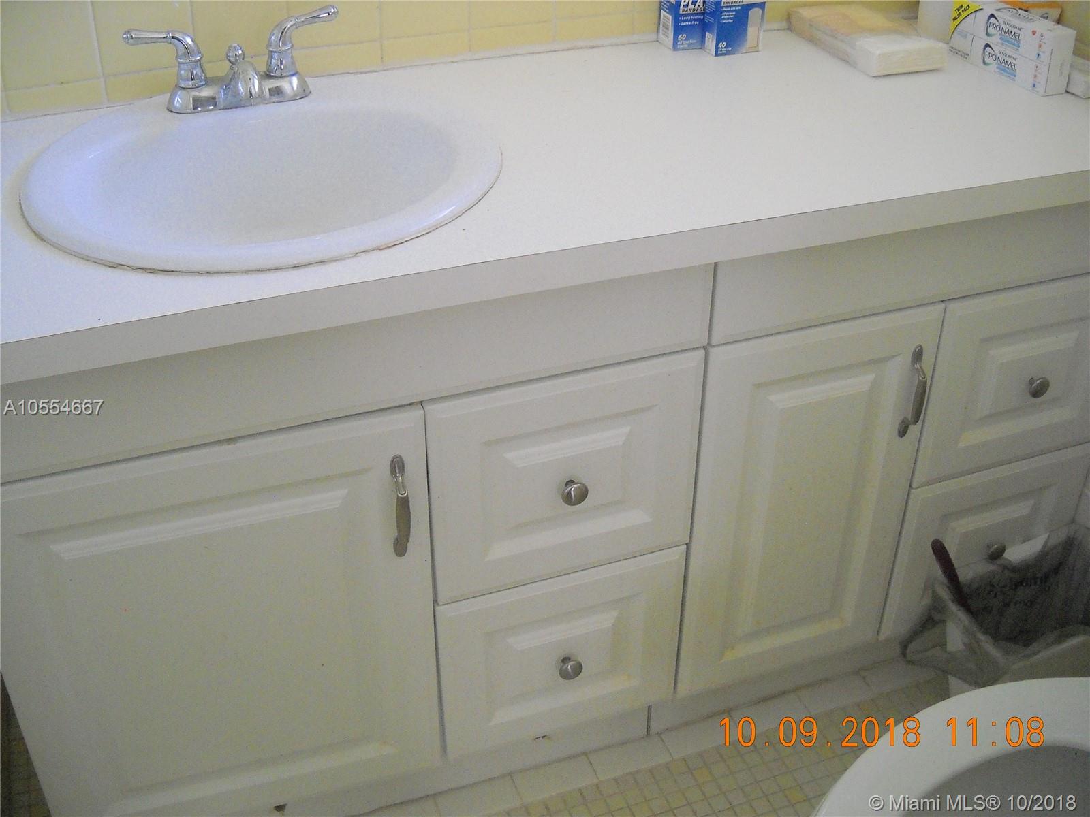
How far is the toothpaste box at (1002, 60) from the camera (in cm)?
146.3
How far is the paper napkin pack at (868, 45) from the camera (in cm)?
154.6
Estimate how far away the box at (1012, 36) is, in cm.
144.3
